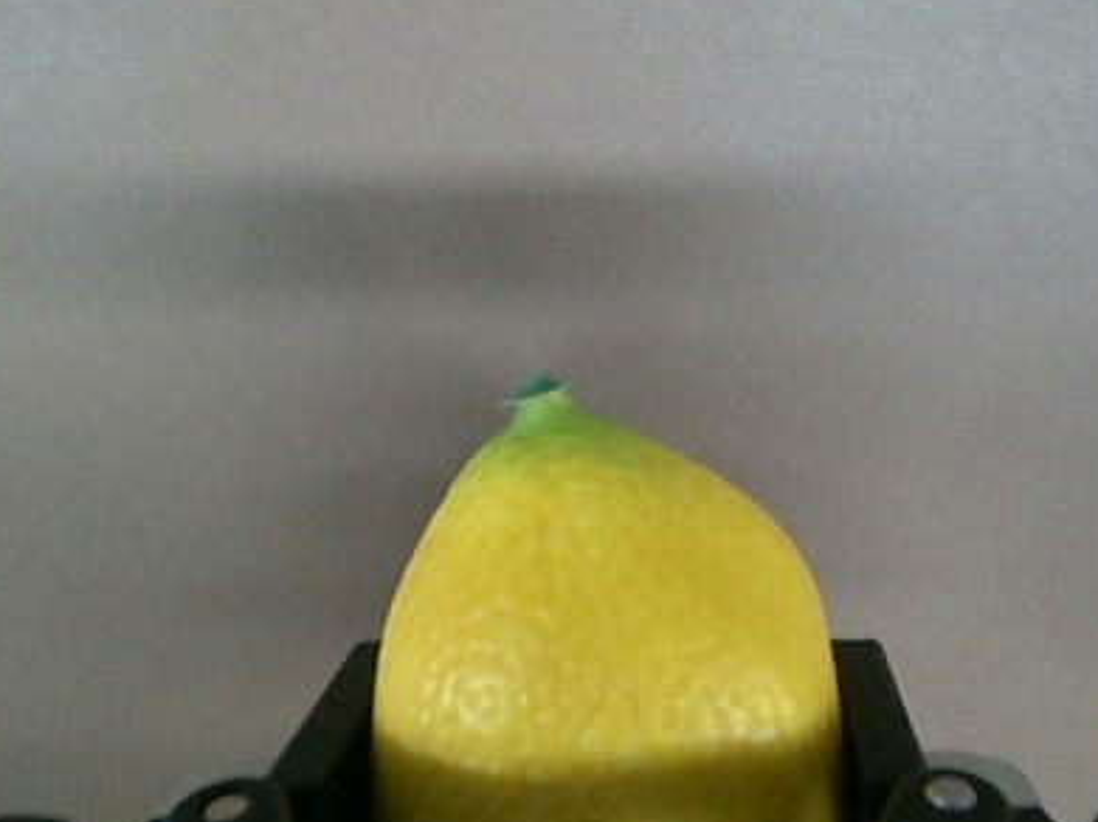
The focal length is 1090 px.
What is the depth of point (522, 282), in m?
0.290
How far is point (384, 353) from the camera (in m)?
0.294
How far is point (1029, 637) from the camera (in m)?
0.295
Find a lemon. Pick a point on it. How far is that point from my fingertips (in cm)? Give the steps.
Where the fingertips would meet: at (619, 680), depth ≈ 16.4 cm
Lemon: at (606, 727), depth ≈ 11.3 cm
Forward = object depth − fingertip depth = 11.3 − 16.4 = -5.1 cm
Right of the fingertips ≈ 0.2 cm
Down from the fingertips ≈ -1.4 cm
Distance = √(forward² + right² + down²) = √((-5.1)² + 0.2² + (-1.4)²) = 5.3 cm
